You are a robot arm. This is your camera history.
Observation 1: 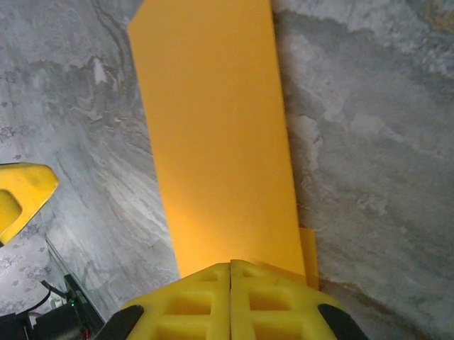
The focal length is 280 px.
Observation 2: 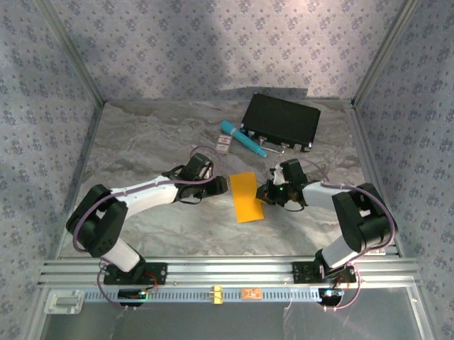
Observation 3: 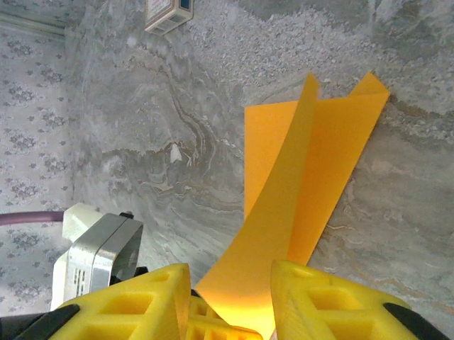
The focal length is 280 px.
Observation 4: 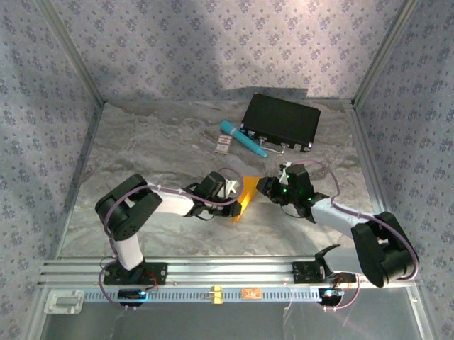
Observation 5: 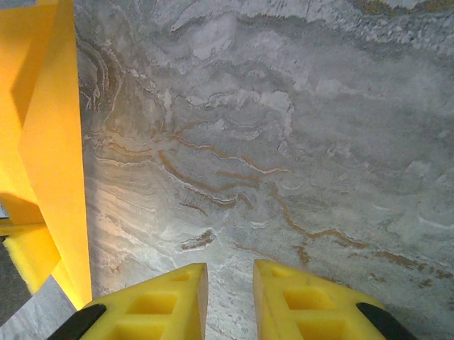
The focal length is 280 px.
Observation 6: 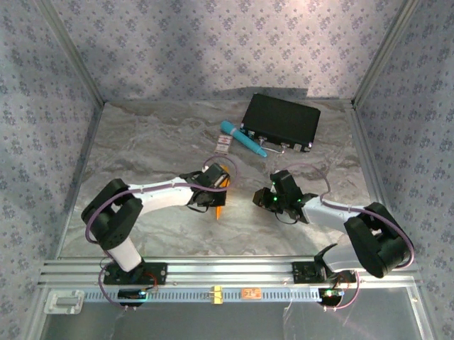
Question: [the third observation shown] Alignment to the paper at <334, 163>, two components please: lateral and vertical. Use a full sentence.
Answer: Centering the claw on the paper at <334, 163> means moving it 0.050 m to the right and 0.018 m up.

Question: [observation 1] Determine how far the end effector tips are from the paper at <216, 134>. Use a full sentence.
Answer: The paper at <216, 134> sits 0.053 m from the gripper's fingertips.

